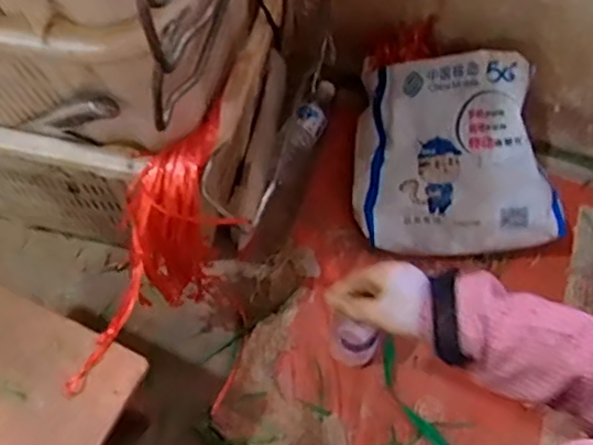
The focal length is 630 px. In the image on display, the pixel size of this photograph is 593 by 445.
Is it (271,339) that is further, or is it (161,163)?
(271,339)

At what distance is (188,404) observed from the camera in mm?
868

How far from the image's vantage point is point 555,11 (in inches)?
33.89

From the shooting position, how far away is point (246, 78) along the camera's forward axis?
712 millimetres

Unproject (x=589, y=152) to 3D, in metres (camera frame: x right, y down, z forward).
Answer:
(0.485, -0.116, 1.055)

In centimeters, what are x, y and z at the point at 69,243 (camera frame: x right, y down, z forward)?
(-34.4, 3.3, 96.2)

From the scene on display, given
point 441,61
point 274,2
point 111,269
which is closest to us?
point 274,2

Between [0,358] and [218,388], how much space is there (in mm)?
332

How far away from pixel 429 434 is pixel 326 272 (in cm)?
26.5

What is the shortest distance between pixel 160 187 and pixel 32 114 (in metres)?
0.144

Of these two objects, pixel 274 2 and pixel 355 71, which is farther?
pixel 355 71

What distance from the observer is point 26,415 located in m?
0.594

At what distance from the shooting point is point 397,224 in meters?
0.932

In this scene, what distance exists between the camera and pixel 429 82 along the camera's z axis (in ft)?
2.889

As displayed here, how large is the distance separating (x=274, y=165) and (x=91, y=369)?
506 millimetres

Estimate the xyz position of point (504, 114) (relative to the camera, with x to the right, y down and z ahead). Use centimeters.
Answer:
(27.4, -14.3, 83.7)

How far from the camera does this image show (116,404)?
603 mm

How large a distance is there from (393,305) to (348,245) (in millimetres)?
448

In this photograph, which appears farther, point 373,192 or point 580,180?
point 580,180

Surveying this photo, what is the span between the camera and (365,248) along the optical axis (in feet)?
3.205

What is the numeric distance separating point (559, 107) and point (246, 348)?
600 millimetres

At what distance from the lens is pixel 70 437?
0.587m

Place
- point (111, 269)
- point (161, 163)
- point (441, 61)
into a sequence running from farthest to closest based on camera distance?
point (111, 269), point (441, 61), point (161, 163)
